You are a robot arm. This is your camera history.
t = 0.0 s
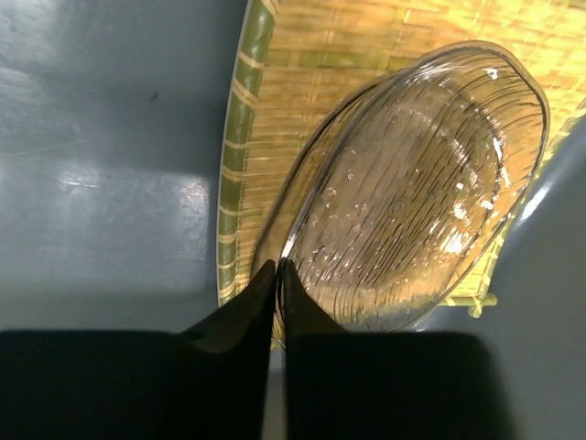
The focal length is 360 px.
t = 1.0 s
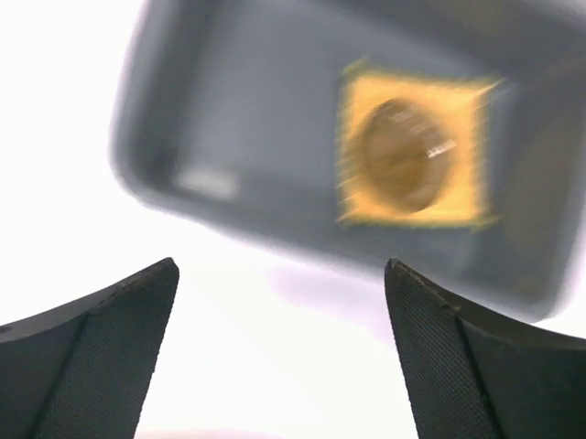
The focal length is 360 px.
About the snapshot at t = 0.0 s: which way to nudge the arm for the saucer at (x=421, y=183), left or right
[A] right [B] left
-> [A] right
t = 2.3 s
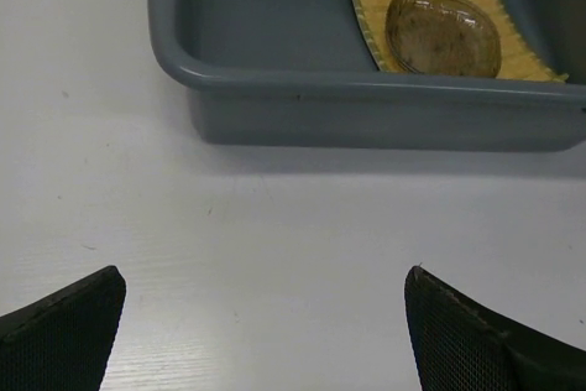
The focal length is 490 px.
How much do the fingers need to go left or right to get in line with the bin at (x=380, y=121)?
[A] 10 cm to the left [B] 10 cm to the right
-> [B] 10 cm to the right
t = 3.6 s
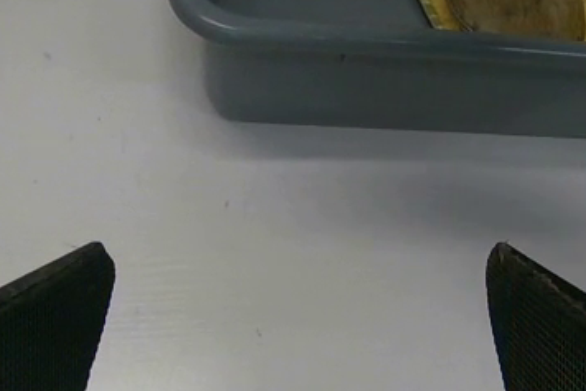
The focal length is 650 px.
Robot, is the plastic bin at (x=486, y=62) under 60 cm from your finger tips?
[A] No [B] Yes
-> [B] Yes
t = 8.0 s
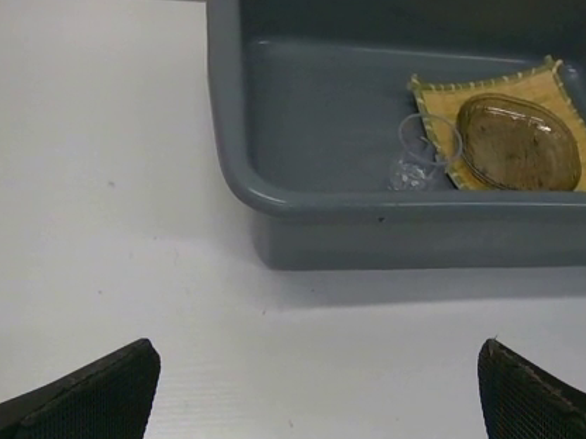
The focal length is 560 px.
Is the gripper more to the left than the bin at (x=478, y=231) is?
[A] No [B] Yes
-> [B] Yes
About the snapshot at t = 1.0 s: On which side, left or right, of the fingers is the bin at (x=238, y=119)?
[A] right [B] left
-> [B] left
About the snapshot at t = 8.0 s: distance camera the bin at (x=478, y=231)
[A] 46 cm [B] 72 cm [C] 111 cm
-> [A] 46 cm
